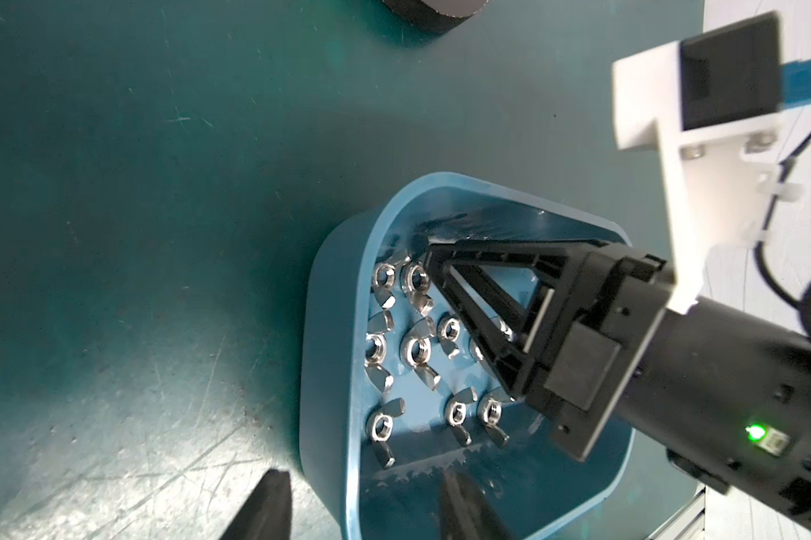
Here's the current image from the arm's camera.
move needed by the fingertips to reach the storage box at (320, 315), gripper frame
0.8 inches to the left, 0.1 inches up and 2.9 inches forward

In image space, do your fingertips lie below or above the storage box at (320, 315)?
below

